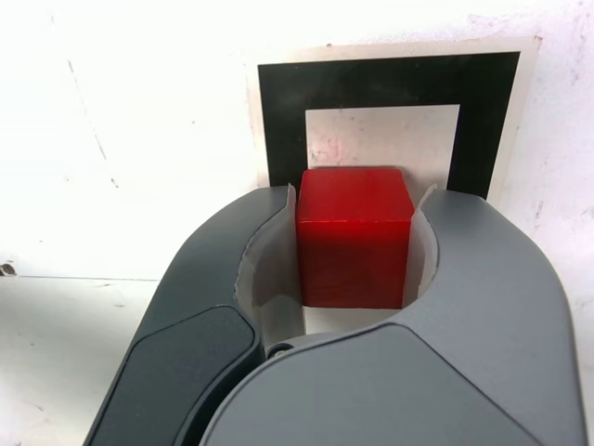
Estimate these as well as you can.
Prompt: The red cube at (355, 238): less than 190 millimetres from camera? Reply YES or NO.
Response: YES

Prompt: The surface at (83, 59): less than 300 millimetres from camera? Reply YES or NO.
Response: YES

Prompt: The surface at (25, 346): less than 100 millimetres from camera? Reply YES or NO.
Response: NO

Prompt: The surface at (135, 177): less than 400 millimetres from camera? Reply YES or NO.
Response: YES

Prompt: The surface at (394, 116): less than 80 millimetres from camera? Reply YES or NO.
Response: NO

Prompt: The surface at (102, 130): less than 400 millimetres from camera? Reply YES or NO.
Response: YES

